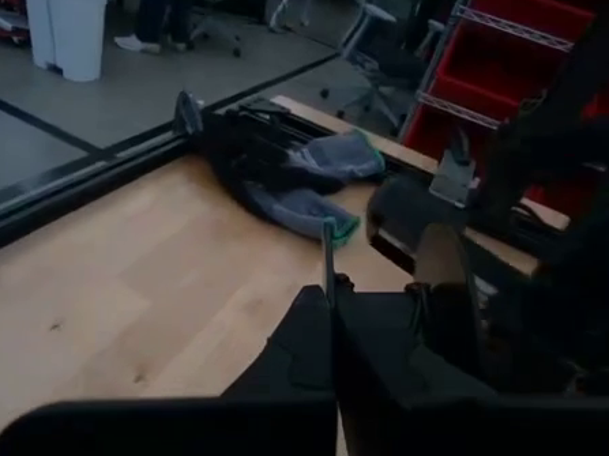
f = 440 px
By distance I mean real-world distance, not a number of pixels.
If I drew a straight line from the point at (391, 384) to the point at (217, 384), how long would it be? ~25.9 cm.
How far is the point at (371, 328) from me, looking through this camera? ~8.1 cm.
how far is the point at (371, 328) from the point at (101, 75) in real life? ~283.0 cm.
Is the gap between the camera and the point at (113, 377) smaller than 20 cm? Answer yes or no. No.
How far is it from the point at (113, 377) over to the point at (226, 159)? ~27.6 cm.
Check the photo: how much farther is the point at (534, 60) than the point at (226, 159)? ~114.2 cm.
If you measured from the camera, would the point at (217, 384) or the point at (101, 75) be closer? The point at (217, 384).
